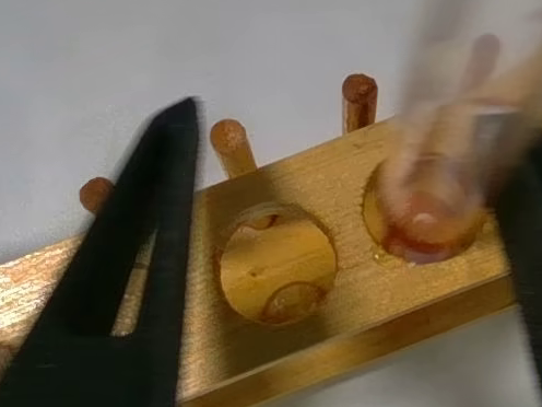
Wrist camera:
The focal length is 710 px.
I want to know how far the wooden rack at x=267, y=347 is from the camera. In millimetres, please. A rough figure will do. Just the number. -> 125
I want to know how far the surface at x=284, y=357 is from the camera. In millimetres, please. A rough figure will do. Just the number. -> 124
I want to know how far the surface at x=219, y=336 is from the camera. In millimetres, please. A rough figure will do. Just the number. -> 126
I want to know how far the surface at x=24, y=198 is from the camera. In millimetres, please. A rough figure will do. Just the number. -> 239
